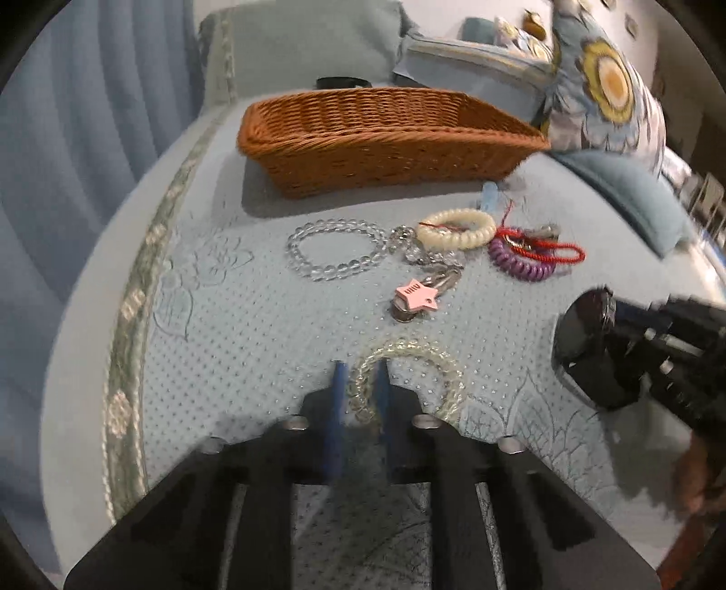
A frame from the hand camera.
which is nearer, the pink star clip at (415, 297) or the brown wicker basket at (386, 136)
Reply in plain English. -> The pink star clip, I think.
Which of the point at (306, 162) and the point at (492, 424) is at the front, depth-wise? Reply in plain English. -> It looks like the point at (492, 424) is nearer.
Is the separation between the point at (222, 336) and the camera under 9.6cm? Answer yes or no. -> No.
Compute the norm of the vector from the brown wicker basket at (386, 136) to the pink star clip at (415, 297). Reply in plain English. -> roughly 11.1cm
How much distance separates the camera from the point at (251, 433)? Reply in plain English. -> I'd estimate 10.8cm.
The point at (131, 301) closer than the point at (314, 533)? Answer yes or no. -> No.
